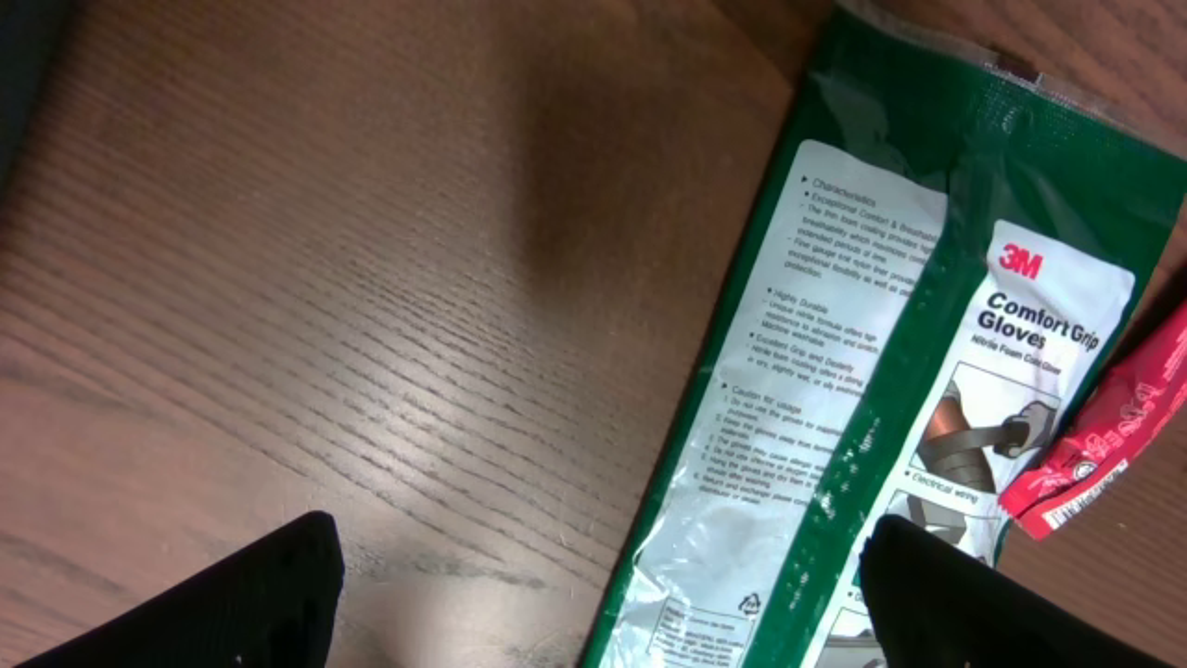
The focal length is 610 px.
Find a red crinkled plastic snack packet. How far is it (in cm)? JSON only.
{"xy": [1135, 401], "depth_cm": 20.1}
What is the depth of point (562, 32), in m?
0.180
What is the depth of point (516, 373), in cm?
20.1
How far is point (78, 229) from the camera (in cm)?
18.4
